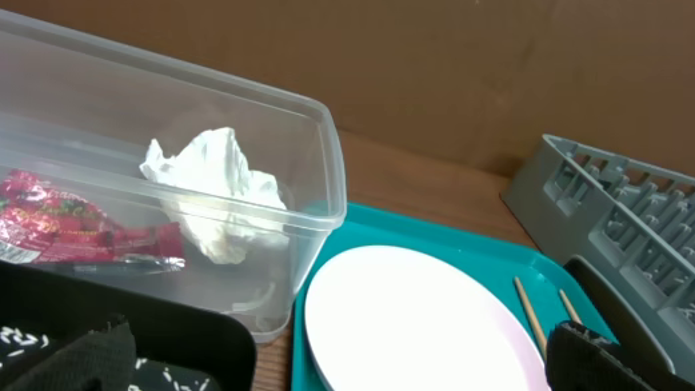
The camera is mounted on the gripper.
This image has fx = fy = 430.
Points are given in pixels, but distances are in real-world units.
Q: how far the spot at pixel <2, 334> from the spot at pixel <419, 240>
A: I'd say 34.3 centimetres.
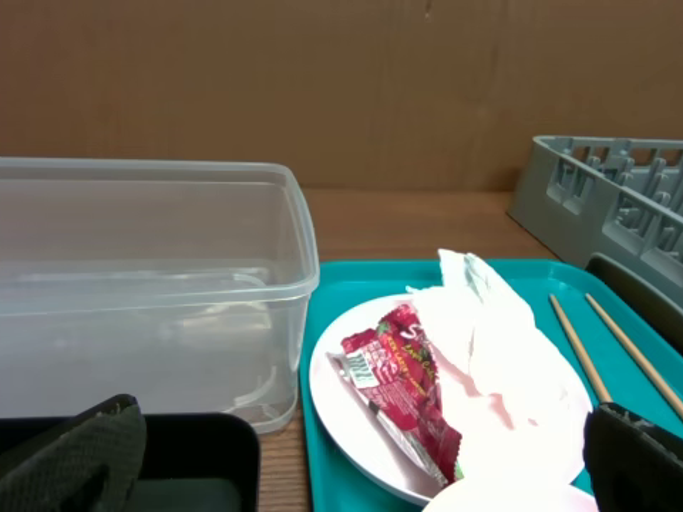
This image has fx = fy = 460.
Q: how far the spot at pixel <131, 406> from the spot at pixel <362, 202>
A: I'd say 51.7 centimetres.
